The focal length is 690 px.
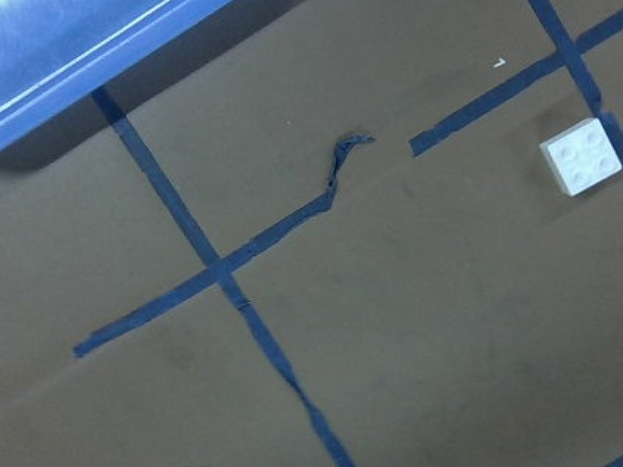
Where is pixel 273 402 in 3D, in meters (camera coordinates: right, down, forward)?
(-0.023, 0.104, 0.422)

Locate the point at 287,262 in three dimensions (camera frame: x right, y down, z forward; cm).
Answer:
(-1.4, 1.7, 40.8)

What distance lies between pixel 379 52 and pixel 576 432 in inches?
10.20

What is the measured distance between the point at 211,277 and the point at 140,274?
42 mm

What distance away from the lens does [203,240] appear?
1.343 ft

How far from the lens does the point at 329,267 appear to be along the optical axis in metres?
0.41

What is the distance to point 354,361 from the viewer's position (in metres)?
0.41

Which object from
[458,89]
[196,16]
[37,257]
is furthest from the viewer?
[37,257]

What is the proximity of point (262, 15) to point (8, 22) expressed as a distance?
143mm

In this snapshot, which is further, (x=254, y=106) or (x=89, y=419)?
(x=89, y=419)

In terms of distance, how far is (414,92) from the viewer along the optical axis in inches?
15.28

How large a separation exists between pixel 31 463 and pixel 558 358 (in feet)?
1.08

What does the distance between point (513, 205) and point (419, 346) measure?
0.333ft

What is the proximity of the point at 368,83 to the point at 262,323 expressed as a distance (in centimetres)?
15.5

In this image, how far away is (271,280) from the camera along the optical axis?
1.347 feet

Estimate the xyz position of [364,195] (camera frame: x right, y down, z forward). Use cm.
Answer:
(3.1, -2.2, 39.9)

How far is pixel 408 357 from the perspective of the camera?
411 millimetres

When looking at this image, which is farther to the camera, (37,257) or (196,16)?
(37,257)

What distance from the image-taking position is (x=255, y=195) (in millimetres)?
403

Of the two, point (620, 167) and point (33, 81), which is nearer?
point (620, 167)

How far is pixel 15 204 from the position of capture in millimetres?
414

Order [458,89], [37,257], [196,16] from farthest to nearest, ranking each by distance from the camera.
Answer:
[37,257] > [458,89] > [196,16]

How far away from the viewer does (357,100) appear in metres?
0.39
